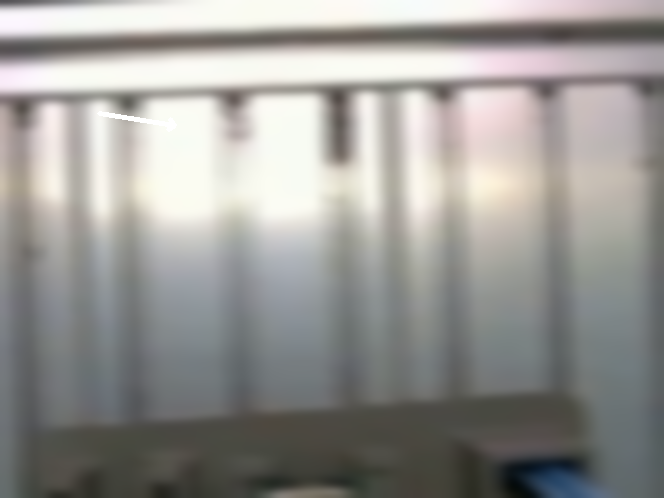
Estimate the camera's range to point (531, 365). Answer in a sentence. The depth at point (531, 365) is 0.374 m.
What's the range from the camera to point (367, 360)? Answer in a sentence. The distance between the lens and point (367, 360) is 0.372 m.
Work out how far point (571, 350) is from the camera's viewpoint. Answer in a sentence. The distance between the lens and point (571, 350) is 0.375 m.
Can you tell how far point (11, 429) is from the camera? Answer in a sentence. The camera is separated from point (11, 429) by 0.365 m.
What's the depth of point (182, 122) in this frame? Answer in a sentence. Point (182, 122) lies at roughly 0.375 m from the camera.
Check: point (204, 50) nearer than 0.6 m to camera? Yep.
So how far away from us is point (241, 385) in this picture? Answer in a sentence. Point (241, 385) is at a depth of 0.373 m.
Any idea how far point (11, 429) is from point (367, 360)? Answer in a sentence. Point (367, 360) lies at a distance from point (11, 429) of about 0.137 m.
